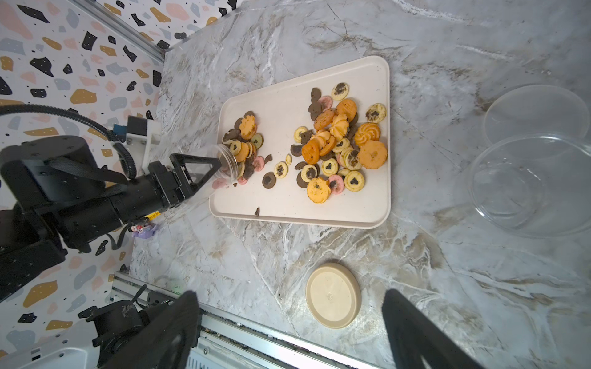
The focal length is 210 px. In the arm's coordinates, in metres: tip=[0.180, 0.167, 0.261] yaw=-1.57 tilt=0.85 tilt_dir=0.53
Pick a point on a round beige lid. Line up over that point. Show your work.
Round beige lid: at (333, 294)
Going straight down, the gripper lands at: (376, 258)
Error right in the image ~ -0.060 m
Error up in the image ~ -0.048 m
Image right, in the arm's axes = (cos(yaw), sin(yaw)) = (cos(-1.57), sin(-1.57)) = (0.001, -1.000)
Image up, in the arm's axes = (-sin(yaw), cos(yaw)) = (1.000, 0.001)
Move = error right * image right + error up * image up = -0.060 * (0.001, -1.000) + (-0.048) * (1.000, 0.001) = (-0.048, 0.060) m
Goal = tip + move = (0.180, 0.167) + (-0.048, 0.060) = (0.132, 0.227) m
Length of the move = sqrt((-0.048)**2 + 0.060**2) = 0.077 m
Already lined up (within 0.02 m)? 0.077 >= 0.02, so no
